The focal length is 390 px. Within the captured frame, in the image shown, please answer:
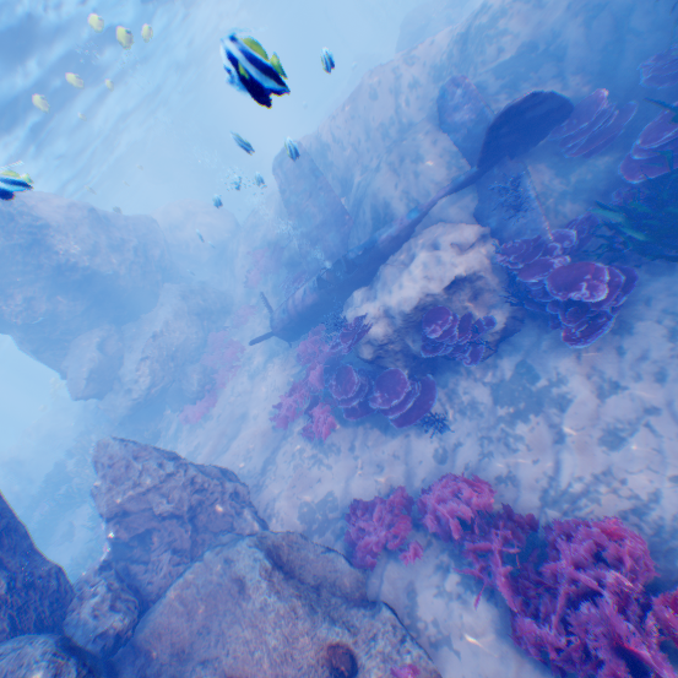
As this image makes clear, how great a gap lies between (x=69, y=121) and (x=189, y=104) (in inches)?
1461

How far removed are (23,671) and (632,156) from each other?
12221 millimetres

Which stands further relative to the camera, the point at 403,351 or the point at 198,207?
the point at 198,207

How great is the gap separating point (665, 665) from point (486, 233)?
25.1 ft

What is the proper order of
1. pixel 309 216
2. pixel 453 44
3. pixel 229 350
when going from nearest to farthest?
pixel 453 44 < pixel 309 216 < pixel 229 350

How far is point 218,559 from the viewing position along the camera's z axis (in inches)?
294

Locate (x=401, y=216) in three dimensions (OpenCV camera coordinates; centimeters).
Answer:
(165, -330, 1062)

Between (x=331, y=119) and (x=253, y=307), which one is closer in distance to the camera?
(x=331, y=119)

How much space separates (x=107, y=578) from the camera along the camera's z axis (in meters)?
7.41

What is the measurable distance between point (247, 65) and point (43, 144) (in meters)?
25.4

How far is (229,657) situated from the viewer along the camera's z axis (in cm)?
603

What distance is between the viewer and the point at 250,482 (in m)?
11.3

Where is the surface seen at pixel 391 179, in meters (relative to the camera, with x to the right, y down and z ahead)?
(1.41, -4.36, 10.79)

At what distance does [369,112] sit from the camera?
14.4 m

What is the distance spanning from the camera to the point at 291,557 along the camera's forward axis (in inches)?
289

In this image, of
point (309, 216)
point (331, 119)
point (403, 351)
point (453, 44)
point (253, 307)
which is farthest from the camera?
point (253, 307)

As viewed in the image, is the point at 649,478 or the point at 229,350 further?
the point at 229,350

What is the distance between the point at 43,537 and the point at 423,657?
2001 centimetres

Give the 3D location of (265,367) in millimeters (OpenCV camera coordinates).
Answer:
(-3048, 1150, 15931)

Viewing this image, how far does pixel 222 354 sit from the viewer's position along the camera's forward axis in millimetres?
18604

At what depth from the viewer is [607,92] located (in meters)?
8.75

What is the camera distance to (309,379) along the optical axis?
39.0ft

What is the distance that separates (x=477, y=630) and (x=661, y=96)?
33.4 feet
